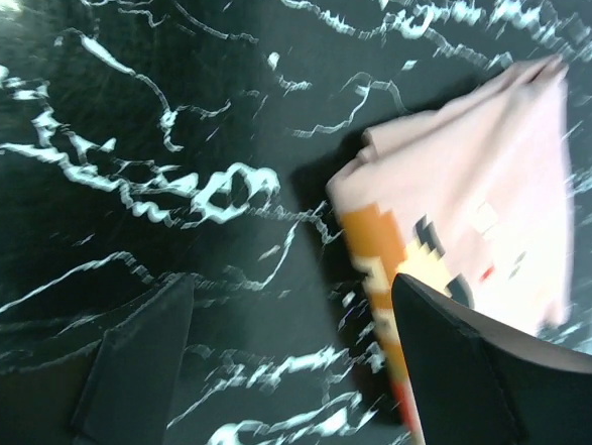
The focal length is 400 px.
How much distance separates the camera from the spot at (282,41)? 18.6 cm
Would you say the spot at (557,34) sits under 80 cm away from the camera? Yep
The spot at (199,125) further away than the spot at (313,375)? Nope
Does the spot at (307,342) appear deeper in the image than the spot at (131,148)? Yep
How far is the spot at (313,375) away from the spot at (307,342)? 2.3 cm
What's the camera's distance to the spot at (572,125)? 37.6 cm
